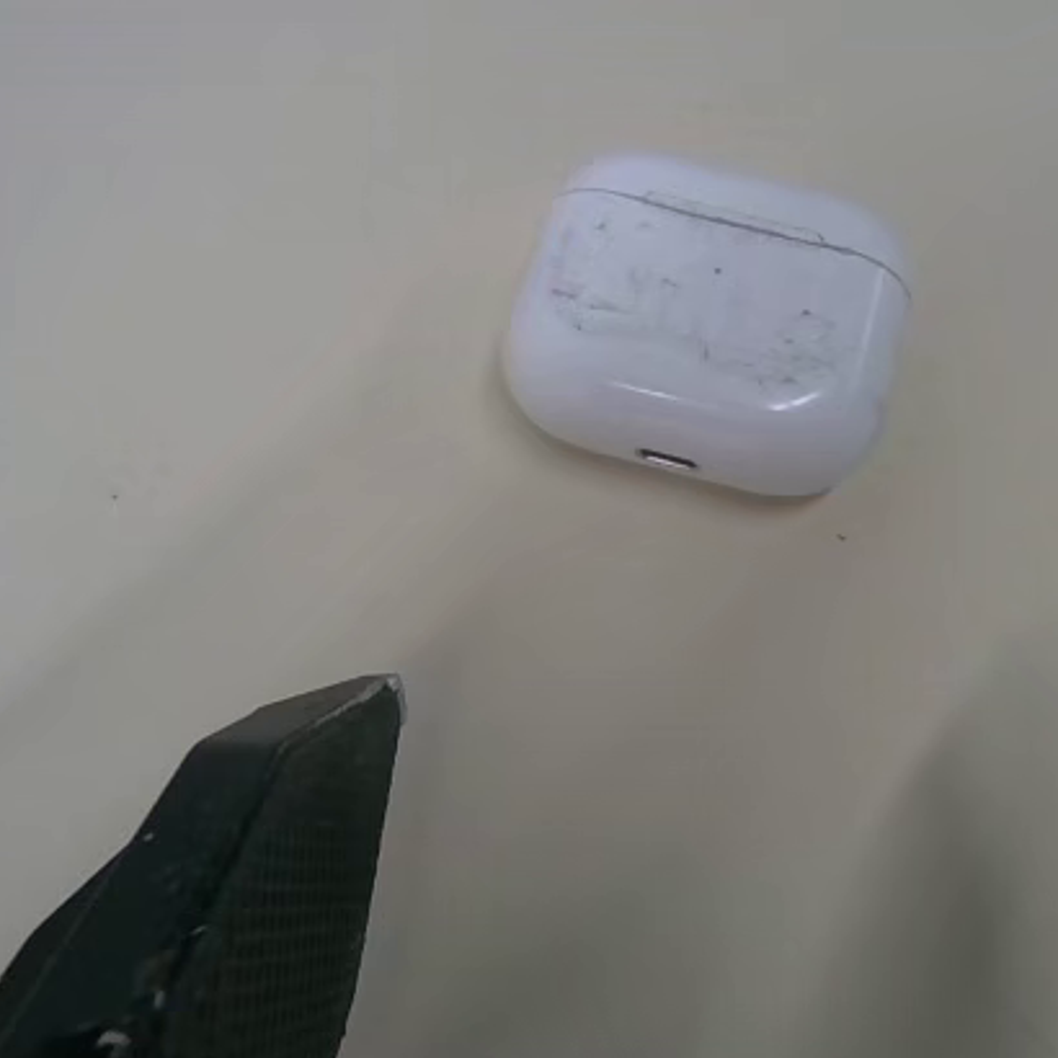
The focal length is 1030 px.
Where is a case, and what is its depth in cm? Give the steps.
Pixel: (708, 323)
Edges: (525, 279), (893, 371)
Size in the image = √((893 - 525)² + (371 - 279)²) = 379 px
Physical size ≈ 4.8 cm
Depth = focal length · physical size / size in the image = 1030 · 4.8 / 379 = 13.0 cm
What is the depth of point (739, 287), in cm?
12.9
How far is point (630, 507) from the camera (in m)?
0.143
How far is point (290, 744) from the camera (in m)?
0.075
